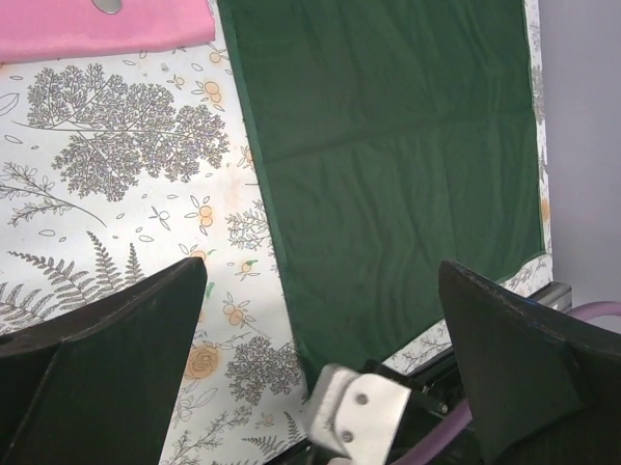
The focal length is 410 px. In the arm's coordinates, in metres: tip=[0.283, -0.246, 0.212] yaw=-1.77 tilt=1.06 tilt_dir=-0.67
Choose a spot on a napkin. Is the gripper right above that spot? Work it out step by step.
Napkin: at (49, 16)
Spot straight below the gripper: (159, 245)
Offset right in the image: about -0.071 m
Offset up in the image: about 0.143 m
Image right, in the arm's axes = (cos(yaw), sin(yaw)) = (cos(-1.77), sin(-1.77)) = (-0.198, -0.980)
Image up, in the arm's axes = (-sin(yaw), cos(yaw)) = (0.980, -0.198)
Move = offset right * image right + offset up * image up = -0.071 * (-0.198, -0.980) + 0.143 * (0.980, -0.198) = (0.154, 0.041) m
New position = tip + move = (0.283, -0.246) + (0.154, 0.041) = (0.437, -0.205) m
Length of the move = sqrt(0.154^2 + 0.041^2) = 0.159 m
Lined up (within 0.02 m)? 0.159 >= 0.02, so no
